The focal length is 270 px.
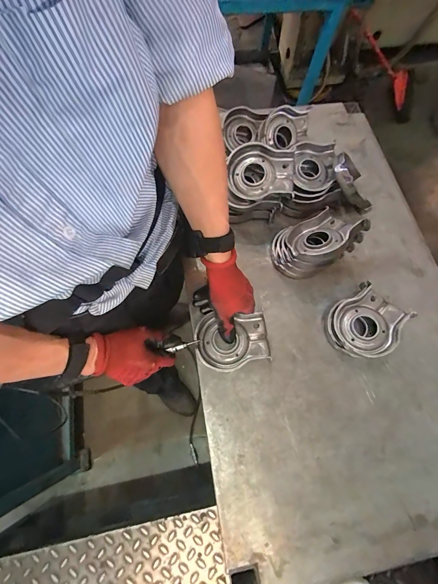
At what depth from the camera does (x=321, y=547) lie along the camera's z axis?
379 millimetres

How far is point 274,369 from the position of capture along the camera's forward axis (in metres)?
0.469

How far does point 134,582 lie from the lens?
0.705m

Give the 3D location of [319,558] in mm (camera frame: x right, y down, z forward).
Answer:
(138, 367, 376)

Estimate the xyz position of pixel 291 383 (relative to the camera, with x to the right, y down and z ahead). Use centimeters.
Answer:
(12.3, 15.5, 46.2)

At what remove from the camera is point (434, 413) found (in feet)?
1.467

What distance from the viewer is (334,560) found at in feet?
1.231

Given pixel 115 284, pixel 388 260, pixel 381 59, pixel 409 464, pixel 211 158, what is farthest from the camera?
pixel 381 59

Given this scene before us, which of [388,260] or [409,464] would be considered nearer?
[409,464]

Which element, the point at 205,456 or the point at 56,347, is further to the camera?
the point at 205,456

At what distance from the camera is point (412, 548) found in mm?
387

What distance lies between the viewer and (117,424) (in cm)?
109.4

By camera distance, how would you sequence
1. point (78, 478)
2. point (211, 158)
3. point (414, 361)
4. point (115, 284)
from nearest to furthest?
1. point (211, 158)
2. point (115, 284)
3. point (414, 361)
4. point (78, 478)

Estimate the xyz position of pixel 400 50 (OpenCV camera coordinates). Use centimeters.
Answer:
(115.7, -154.5, 174.1)

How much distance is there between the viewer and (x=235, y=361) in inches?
17.88

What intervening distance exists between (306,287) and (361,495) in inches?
13.09

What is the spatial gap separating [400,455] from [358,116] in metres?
0.759

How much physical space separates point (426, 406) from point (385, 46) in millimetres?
2402

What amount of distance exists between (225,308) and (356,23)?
2.039 metres

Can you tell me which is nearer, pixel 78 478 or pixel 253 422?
pixel 253 422

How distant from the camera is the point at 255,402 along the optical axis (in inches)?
17.59

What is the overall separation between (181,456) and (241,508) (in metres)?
0.752

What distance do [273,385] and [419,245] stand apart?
16.62 inches
